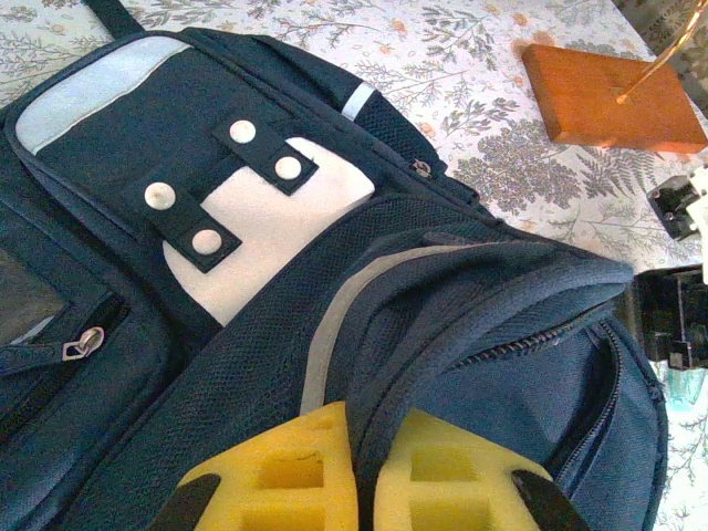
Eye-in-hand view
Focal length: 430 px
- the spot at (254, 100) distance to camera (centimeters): 25.4
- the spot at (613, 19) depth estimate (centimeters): 57.1
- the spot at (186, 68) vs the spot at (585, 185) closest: spot at (186, 68)
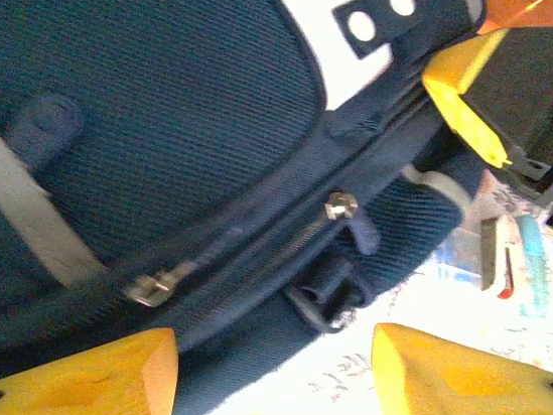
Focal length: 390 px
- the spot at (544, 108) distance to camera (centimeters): 16.0
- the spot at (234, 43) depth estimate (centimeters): 14.0
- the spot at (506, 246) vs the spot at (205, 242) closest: spot at (205, 242)
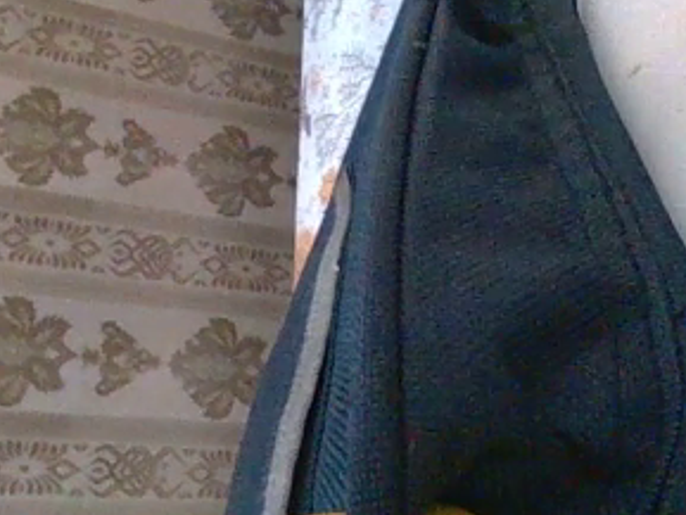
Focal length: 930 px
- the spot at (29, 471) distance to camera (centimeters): 57.1
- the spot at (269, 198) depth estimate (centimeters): 68.5
